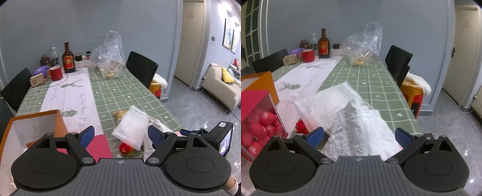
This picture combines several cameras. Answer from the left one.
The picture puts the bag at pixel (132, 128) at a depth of 33.3 cm.
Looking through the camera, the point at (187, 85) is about 233.0 cm away.
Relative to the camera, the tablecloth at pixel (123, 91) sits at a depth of 60.6 cm.
